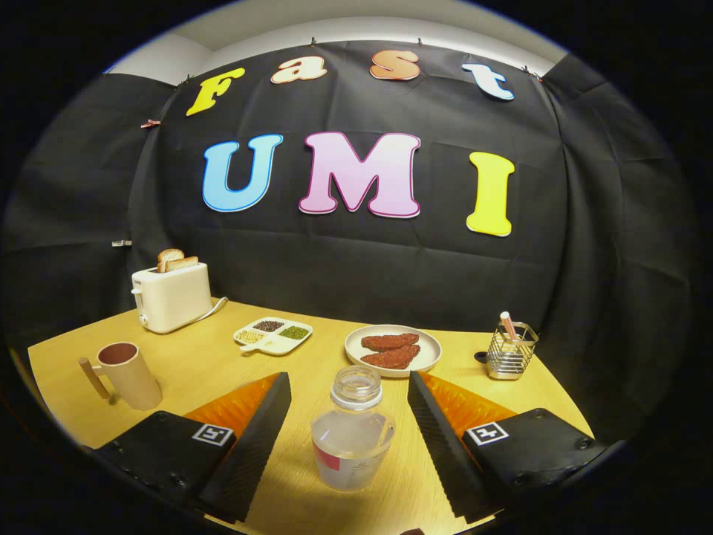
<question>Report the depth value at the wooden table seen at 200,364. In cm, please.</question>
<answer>35.3</answer>
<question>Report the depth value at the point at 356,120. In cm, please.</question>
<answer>63.4</answer>
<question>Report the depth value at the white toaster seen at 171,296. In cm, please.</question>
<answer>47.6</answer>
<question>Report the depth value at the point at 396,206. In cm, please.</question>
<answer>65.8</answer>
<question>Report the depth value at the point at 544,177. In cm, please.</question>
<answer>57.8</answer>
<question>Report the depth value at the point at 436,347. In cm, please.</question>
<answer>47.0</answer>
